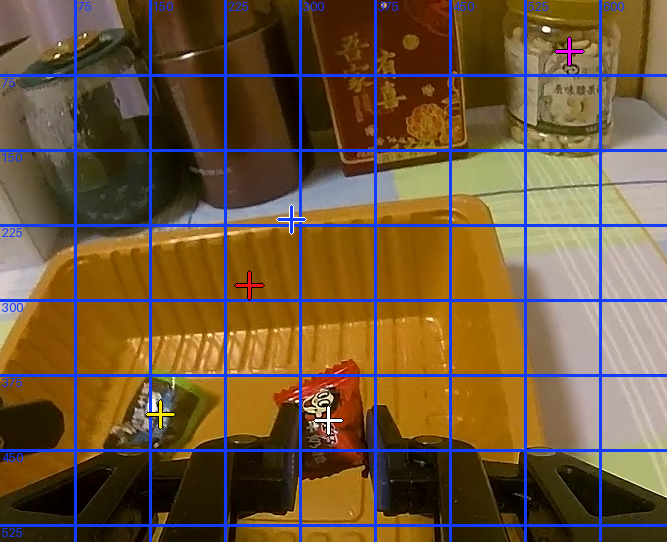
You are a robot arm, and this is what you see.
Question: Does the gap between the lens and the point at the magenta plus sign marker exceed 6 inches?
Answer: Yes

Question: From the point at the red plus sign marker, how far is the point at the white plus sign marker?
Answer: About 7 inches

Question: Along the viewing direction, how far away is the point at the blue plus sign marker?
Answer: About 11 inches

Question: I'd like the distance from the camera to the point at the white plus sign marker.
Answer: About 5 inches

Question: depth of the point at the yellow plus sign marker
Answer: About 10 inches

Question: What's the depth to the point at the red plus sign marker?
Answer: About 12 inches

